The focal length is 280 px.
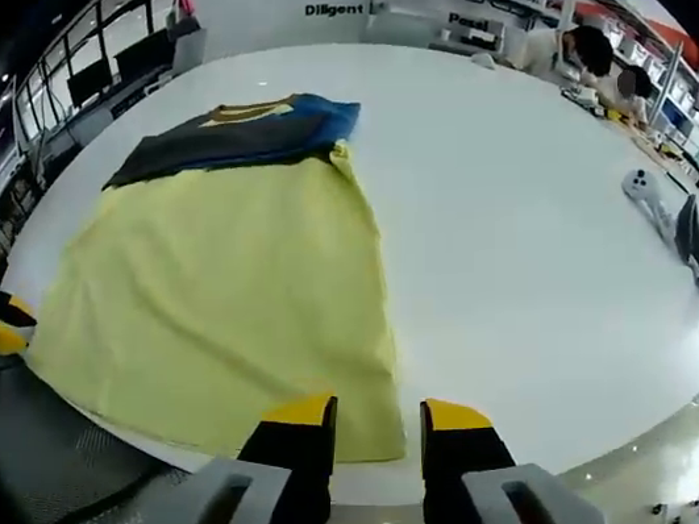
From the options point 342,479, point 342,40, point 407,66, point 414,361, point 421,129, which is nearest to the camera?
point 342,479

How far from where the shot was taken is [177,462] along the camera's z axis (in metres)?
0.10

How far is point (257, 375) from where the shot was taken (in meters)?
0.13

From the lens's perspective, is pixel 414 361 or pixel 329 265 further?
pixel 329 265

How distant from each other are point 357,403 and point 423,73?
2.097ft

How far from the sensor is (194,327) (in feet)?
0.48

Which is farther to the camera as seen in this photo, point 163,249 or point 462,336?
point 163,249

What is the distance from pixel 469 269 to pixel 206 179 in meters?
0.25

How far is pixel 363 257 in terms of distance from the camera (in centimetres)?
17.5

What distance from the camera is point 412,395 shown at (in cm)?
12.5

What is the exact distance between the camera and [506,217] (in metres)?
0.20

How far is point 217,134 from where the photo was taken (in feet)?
0.95

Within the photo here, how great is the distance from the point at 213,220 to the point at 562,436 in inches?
11.25

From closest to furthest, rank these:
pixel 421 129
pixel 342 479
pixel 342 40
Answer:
pixel 342 479 → pixel 421 129 → pixel 342 40

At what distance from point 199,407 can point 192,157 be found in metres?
0.26

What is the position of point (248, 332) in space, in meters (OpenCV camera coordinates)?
(-0.058, 0.039, 0.147)

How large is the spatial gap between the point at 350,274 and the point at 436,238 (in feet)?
0.22

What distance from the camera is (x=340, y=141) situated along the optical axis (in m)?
0.24

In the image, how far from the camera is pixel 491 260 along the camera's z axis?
0.18 m

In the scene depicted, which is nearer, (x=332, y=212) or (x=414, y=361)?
(x=414, y=361)

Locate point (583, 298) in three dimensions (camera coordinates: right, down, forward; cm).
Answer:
(17.6, 2.6, 15.4)

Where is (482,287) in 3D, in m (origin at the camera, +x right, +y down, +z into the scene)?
(0.085, 0.016, 0.163)

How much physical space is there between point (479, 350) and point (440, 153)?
20.8cm
